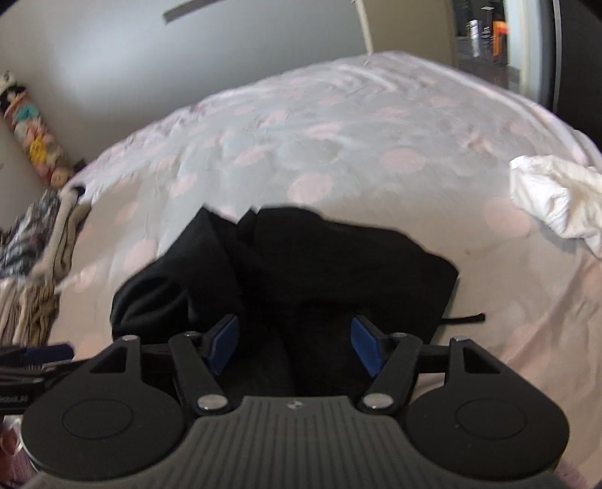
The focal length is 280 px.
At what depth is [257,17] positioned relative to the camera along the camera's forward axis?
1.297 metres

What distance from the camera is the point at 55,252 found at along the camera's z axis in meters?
0.460

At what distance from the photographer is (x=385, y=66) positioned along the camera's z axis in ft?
2.541

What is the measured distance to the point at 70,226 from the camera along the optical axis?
533 millimetres

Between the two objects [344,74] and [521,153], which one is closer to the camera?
[521,153]

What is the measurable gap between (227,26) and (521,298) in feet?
6.394

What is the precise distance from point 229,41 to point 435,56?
145.4 centimetres

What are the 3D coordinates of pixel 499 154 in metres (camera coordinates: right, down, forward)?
(0.331, -0.160, 0.349)

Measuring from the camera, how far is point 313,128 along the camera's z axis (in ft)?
1.754

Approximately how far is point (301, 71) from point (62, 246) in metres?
1.015

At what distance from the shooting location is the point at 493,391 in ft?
0.167

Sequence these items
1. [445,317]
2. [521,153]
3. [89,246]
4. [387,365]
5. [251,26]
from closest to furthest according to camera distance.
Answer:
[387,365]
[445,317]
[521,153]
[89,246]
[251,26]

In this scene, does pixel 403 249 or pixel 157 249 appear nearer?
pixel 403 249

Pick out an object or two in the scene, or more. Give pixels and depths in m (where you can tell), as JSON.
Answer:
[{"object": "thin black drawstring", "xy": [463, 320], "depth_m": 0.218}, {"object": "crumpled white cloth", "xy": [557, 196]}]

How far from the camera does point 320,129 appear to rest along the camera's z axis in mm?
523

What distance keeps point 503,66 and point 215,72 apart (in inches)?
117.17

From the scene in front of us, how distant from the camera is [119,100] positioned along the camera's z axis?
4.789 ft

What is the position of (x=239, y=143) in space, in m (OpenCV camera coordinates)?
(-0.129, -0.244, 0.590)
